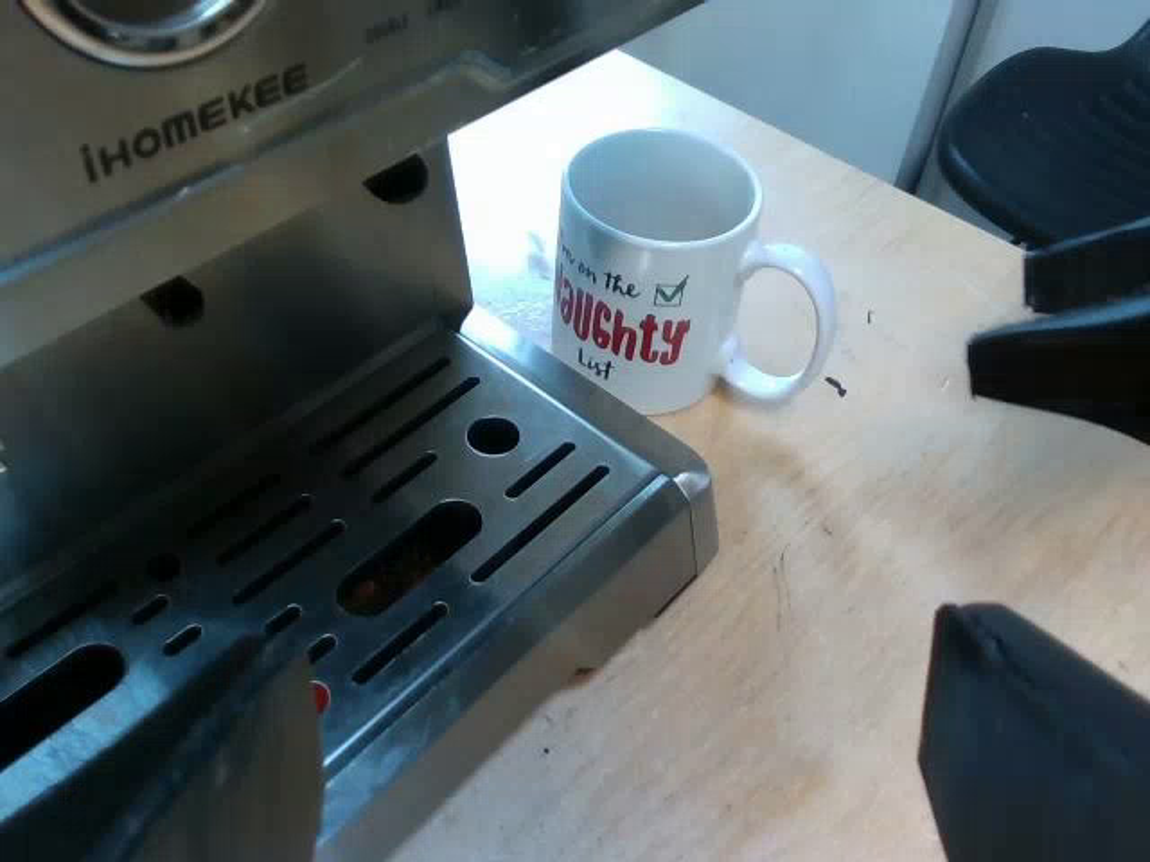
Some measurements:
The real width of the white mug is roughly 11.0 centimeters.
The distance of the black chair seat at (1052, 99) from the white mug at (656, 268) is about 80.6 centimeters.
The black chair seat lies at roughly 104.7 centimeters from the camera.
